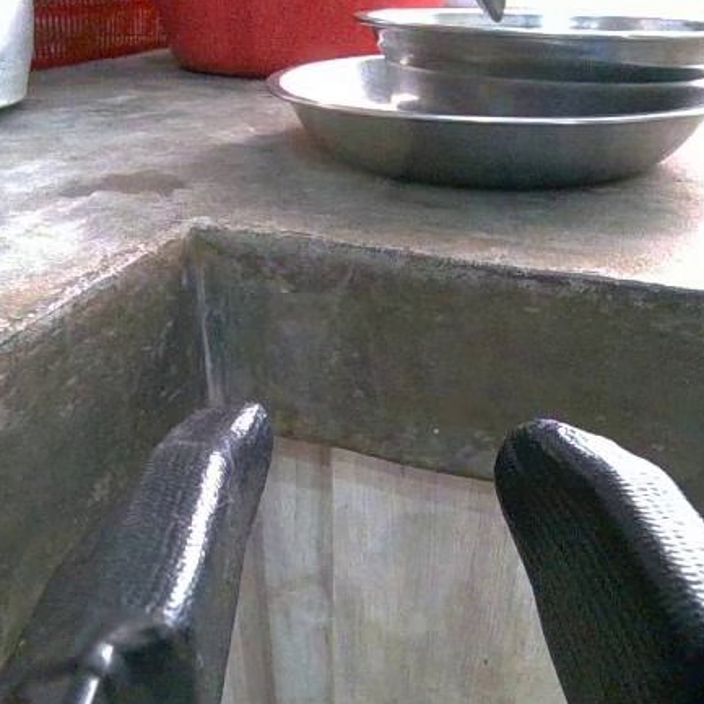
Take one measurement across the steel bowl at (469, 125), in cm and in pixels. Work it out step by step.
True size ≈ 14.4 cm
Endpoints: (295, 110), (681, 144)
Size in the image = sqrt((681 - 295)^2 + (144 - 110)^2) = 387 px
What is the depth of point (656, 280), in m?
0.169
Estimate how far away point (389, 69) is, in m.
0.299
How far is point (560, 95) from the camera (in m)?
0.250
